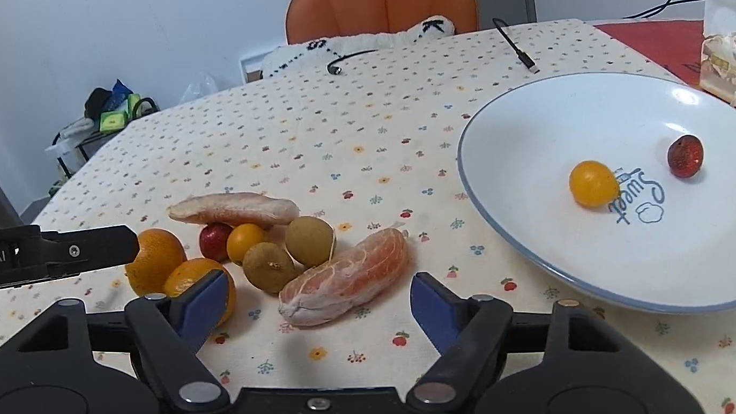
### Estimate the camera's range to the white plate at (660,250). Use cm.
Approximately 14.0 cm.

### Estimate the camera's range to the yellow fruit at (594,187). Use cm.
Approximately 16.8 cm.

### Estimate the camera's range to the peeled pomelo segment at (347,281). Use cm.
Approximately 17.5 cm.

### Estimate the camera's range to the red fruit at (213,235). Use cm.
Approximately 23.7 cm.

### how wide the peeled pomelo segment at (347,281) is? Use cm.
Approximately 2.4 cm.

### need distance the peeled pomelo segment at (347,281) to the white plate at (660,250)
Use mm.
Approximately 158 mm.

